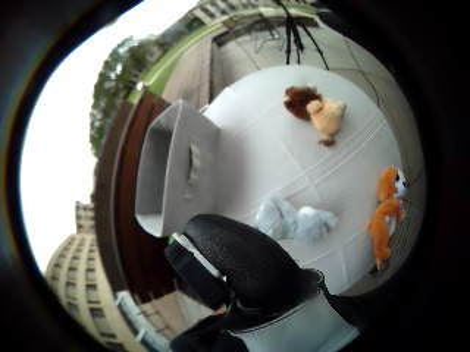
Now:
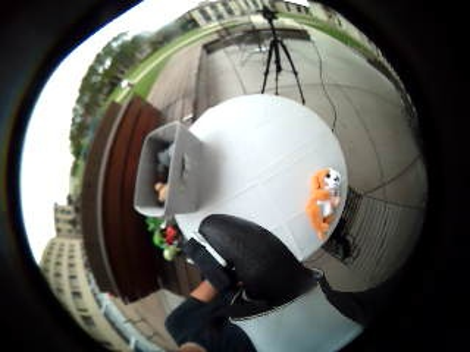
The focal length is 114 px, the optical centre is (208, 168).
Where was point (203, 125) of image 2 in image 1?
[219, 109]
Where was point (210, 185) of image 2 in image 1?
[232, 190]
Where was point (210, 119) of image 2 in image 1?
[228, 99]
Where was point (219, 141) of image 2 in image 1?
[243, 125]
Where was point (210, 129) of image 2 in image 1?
[229, 111]
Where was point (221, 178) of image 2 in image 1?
[248, 179]
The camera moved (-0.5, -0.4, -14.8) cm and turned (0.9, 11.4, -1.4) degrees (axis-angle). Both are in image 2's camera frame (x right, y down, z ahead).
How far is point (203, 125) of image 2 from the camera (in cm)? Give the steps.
Match in image 1: (219, 109)
Lens distortion: too large to triangulate
Depth by eye: about 53.6 cm
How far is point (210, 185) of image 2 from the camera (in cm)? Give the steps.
Match in image 1: (232, 190)
Lens distortion: small
Without the rotation = (232, 190) rotated by (-0.9, -11.4, 1.4) degrees = (208, 192)
Parallax in y = 192 - 185 = 7 px, too small to triangulate
Depth by eye: about 44.5 cm
